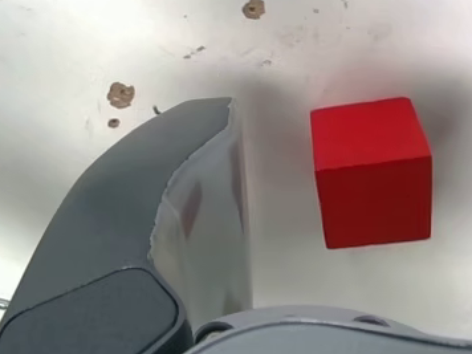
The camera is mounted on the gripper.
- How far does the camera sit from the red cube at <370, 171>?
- 0.175 m.
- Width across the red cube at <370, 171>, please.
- 0.038 m.
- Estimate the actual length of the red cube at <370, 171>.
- 0.055 m.
